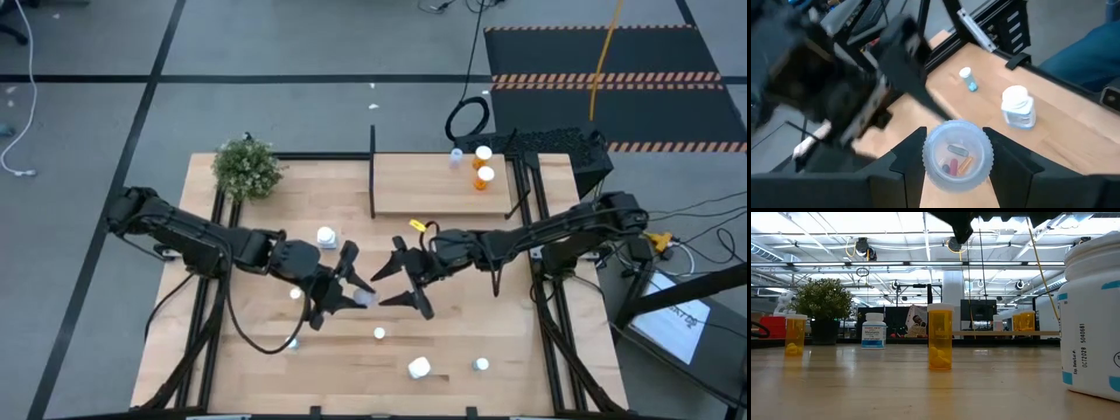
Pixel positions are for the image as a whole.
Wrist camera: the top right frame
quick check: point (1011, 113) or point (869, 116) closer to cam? point (869, 116)
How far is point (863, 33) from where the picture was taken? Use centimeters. 96.8
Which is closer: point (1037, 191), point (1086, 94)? point (1037, 191)
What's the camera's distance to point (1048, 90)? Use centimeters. 37.5
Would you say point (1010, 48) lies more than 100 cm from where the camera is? Nope.
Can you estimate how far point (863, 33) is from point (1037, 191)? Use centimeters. 107.9
